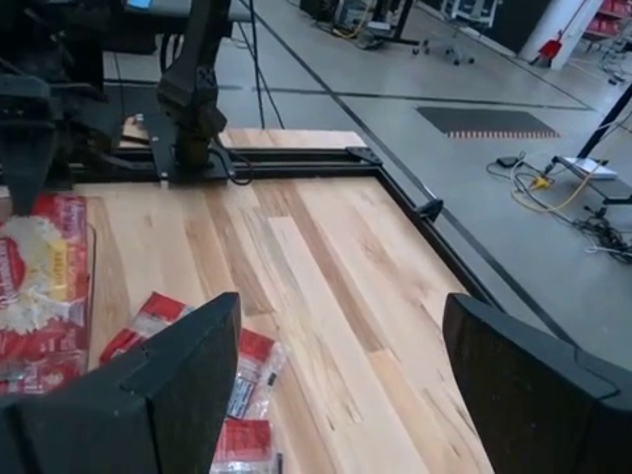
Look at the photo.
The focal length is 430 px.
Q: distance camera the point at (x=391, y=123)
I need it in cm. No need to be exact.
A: 328 centimetres
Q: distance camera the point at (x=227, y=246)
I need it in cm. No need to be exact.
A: 61 centimetres
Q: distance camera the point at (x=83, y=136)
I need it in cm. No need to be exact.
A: 42 centimetres
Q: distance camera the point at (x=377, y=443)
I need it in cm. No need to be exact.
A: 45 centimetres
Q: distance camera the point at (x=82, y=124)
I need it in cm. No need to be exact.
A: 41 centimetres
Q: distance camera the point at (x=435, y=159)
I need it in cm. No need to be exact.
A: 299 centimetres
